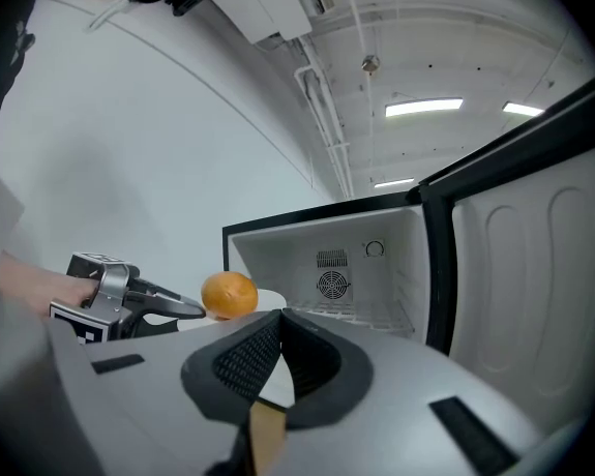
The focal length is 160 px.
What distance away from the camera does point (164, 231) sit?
421 millimetres

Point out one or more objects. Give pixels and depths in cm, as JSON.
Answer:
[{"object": "food", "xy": [229, 294], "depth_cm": 19.3}]

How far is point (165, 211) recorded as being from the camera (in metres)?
0.427

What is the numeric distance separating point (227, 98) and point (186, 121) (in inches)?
16.11

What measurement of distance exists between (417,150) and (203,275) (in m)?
4.718

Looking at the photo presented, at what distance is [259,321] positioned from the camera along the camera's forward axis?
0.305 feet

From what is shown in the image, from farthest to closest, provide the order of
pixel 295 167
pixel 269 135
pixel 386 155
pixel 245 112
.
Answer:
1. pixel 386 155
2. pixel 295 167
3. pixel 269 135
4. pixel 245 112

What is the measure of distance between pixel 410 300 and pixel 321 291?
0.237 metres

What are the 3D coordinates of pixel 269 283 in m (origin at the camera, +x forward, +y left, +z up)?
(0.435, 0.079, -0.130)

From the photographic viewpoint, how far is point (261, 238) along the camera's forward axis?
33.8 cm

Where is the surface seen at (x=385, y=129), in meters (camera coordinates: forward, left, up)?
(2.558, -1.821, 2.148)

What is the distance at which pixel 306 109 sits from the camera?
2016 mm

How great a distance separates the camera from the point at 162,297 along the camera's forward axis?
0.482 feet

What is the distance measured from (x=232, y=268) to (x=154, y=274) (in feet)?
1.023

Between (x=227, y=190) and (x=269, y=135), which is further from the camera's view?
(x=269, y=135)

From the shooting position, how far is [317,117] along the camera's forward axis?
5.182 ft

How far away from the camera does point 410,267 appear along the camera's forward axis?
236 mm
